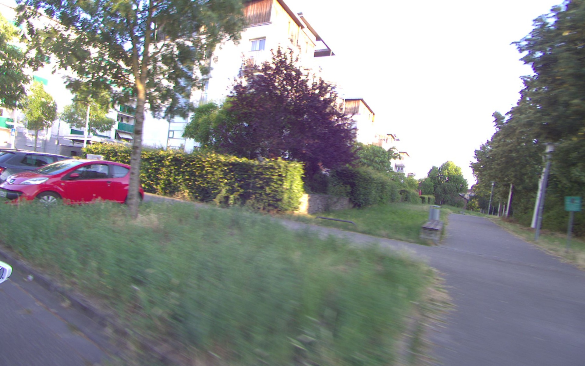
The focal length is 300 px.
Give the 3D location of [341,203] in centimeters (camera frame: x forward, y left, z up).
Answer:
(1545, -244, -63)

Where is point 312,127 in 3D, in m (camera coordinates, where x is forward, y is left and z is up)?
(12.98, -0.81, 2.66)

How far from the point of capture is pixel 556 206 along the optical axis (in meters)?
21.0

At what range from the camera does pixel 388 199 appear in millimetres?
23305

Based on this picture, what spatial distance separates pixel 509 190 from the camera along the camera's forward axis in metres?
29.0

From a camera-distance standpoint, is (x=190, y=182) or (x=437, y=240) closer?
(x=437, y=240)

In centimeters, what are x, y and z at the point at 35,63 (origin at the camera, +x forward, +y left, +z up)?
(625, 537, 256)

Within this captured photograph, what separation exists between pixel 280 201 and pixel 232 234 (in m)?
4.62

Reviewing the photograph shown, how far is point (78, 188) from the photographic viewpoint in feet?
27.0

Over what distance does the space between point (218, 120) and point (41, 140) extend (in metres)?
38.0

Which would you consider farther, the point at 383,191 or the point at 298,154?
the point at 383,191

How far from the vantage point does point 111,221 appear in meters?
6.20

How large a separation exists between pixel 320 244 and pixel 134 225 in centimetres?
356

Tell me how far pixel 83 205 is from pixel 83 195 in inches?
36.2

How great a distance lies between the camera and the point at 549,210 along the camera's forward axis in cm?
2152

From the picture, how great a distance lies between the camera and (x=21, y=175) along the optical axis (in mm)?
7765

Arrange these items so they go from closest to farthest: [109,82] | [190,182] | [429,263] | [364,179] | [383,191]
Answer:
[429,263] → [109,82] → [190,182] → [364,179] → [383,191]

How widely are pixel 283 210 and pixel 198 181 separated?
4468 mm

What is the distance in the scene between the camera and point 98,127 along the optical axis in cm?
2949

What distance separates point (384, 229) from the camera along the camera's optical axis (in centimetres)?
1112

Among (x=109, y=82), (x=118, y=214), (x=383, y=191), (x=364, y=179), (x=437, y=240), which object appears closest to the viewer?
(x=118, y=214)

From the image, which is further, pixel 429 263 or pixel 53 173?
pixel 53 173

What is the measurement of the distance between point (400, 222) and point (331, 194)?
480 centimetres
